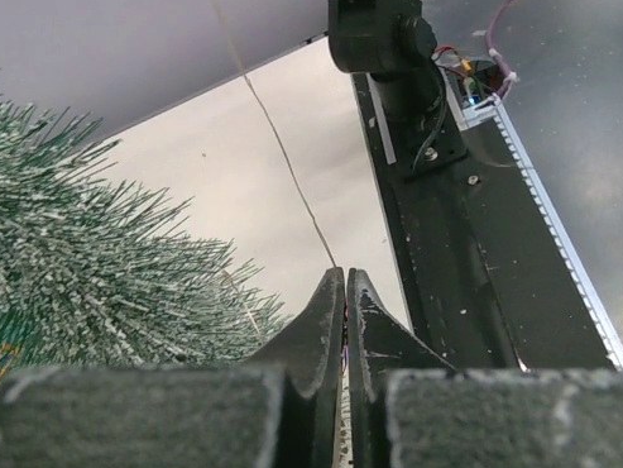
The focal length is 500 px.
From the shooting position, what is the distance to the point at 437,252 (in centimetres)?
43.1

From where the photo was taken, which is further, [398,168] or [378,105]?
[378,105]

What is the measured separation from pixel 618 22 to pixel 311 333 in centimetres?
55.5

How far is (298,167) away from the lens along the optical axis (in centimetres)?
58.3

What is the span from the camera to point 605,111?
0.43 meters

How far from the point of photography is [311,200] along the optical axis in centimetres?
54.4

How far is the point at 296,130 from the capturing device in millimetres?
625

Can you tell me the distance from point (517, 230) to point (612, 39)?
0.25 m

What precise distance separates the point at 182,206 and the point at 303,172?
15.4 cm

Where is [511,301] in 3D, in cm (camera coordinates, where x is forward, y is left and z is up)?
(37.4, -15.6, -5.3)

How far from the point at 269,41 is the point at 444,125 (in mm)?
413

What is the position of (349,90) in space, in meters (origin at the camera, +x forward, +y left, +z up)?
(0.624, -0.049, 0.183)

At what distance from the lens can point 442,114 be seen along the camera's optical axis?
0.50m

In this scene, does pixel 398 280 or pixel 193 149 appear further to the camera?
pixel 193 149

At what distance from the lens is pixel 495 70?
51.3 centimetres

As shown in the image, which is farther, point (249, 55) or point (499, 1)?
point (249, 55)

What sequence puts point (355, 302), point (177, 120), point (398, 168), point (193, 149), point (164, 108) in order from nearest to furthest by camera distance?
1. point (355, 302)
2. point (398, 168)
3. point (193, 149)
4. point (177, 120)
5. point (164, 108)

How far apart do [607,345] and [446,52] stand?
384mm

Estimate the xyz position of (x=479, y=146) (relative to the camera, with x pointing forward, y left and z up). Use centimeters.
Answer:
(47.2, -16.6, 8.7)

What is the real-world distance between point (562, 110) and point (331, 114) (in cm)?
27.1

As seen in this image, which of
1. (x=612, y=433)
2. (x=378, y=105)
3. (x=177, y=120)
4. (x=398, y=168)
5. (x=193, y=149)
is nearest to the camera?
(x=612, y=433)

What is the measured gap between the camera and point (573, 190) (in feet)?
1.32

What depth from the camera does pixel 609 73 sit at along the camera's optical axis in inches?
17.73
